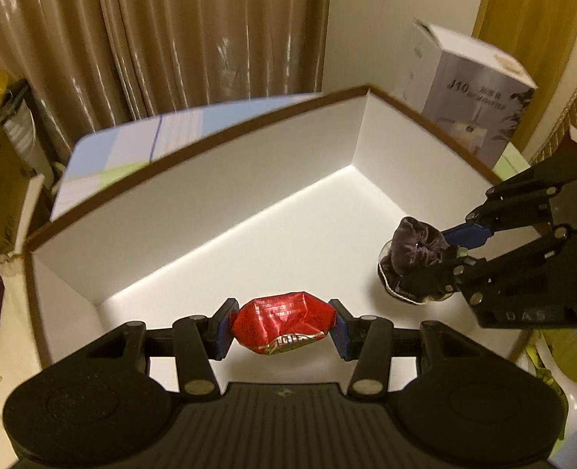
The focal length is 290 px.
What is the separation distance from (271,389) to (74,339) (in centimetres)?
17.4

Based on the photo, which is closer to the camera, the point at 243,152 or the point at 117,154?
the point at 243,152

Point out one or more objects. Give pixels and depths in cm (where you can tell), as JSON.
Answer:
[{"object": "pale wall", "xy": [363, 36], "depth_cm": 80.0}, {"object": "yellow curtain", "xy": [529, 32]}, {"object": "red foil candy", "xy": [282, 329], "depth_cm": 12.7}, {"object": "white box", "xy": [251, 163], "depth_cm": 24.1}]

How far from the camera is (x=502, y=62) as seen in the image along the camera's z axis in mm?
211

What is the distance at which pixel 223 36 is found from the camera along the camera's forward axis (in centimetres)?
101.2

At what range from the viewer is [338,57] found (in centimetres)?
102.6

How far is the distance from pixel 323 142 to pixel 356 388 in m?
0.259

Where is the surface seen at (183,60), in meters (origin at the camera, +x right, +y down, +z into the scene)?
(-0.453, -0.758, 1.023)

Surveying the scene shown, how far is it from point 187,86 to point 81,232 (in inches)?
48.01

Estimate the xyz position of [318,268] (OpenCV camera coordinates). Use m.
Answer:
(0.029, 0.032, 0.270)

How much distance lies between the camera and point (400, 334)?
3.81 inches

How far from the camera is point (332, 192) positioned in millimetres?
326

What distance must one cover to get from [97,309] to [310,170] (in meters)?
0.263

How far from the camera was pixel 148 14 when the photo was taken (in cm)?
80.5

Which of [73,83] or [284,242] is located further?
[73,83]

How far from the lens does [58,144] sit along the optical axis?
3.424 ft

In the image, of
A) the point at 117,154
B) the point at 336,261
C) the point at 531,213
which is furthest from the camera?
the point at 117,154

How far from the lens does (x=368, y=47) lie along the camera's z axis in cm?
80.3
